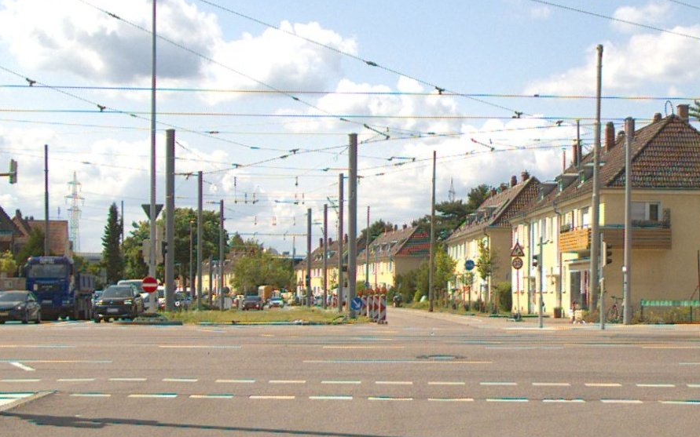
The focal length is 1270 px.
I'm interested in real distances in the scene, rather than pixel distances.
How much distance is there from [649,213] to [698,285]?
4207 millimetres

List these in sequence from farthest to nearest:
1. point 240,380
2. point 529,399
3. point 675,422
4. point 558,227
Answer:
point 558,227
point 240,380
point 529,399
point 675,422

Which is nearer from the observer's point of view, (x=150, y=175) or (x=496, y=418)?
(x=496, y=418)

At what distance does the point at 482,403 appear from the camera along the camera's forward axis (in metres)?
14.6

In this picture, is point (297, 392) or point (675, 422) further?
point (297, 392)

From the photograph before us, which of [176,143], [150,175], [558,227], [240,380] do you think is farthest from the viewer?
[558,227]

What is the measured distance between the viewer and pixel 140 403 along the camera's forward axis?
1447cm

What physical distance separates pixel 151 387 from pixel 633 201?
49.5m

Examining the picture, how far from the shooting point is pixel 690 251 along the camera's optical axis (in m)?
62.4

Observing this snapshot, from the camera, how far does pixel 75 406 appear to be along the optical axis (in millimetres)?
14224

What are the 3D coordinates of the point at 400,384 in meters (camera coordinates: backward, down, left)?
(-16.77, 2.09, -0.67)

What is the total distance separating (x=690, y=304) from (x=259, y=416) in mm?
40940

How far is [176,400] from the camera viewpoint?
1470 cm

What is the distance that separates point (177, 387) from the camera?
52.9 ft

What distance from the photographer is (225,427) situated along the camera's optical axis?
12512mm

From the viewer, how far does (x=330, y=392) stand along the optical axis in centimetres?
1569

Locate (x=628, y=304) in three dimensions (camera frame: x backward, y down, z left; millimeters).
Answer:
(-52387, 3422, -11662)

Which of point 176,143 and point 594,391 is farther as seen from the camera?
point 176,143

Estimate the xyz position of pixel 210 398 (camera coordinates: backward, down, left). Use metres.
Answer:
(-15.07, 2.02, 1.64)

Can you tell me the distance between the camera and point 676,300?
51.9 metres

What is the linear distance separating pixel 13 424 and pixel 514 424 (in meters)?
4.91

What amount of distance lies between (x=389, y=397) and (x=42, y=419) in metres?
4.28

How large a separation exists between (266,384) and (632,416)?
5.14 m
